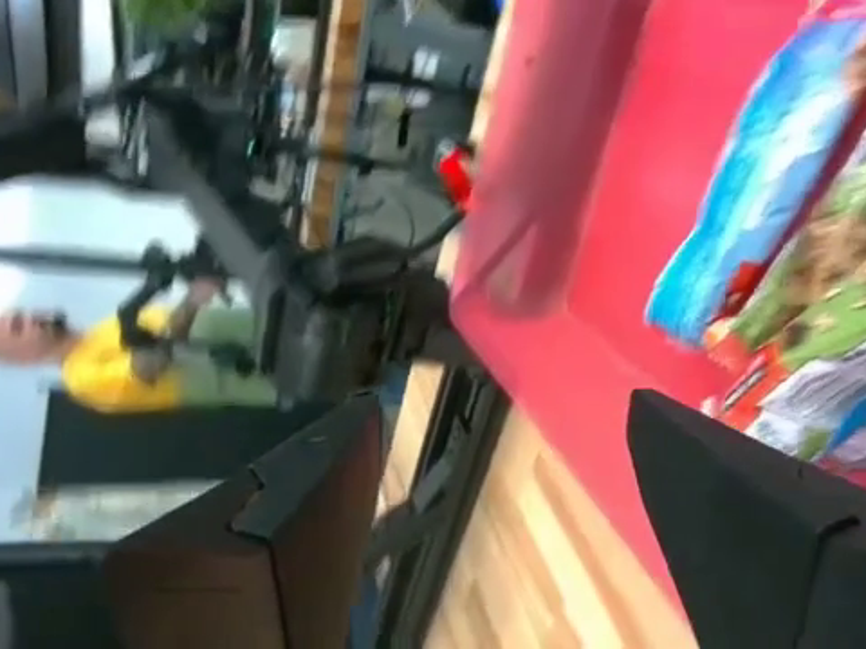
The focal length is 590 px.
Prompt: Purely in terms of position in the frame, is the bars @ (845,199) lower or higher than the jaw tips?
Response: In the frame, the bars @ (845,199) appears higher than the jaw tips.

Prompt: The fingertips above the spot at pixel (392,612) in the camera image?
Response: Yes.

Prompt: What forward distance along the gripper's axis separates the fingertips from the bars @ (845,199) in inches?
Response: Close to 2.6 inches.

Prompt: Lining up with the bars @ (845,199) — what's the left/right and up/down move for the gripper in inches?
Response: You'd go 3.7 inches right and 1.2 inches up.

